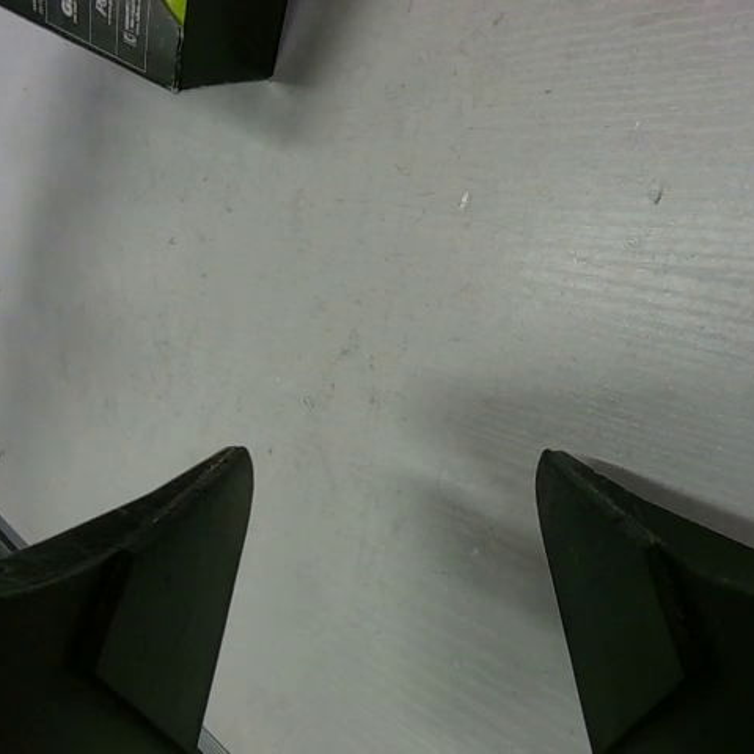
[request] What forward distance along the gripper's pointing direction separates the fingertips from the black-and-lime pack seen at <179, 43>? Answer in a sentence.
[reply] Along the gripper's pointing direction, the black-and-lime pack seen at <179, 43> lies ahead of the fingertips by 12.3 cm.
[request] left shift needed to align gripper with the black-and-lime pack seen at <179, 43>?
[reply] Yes
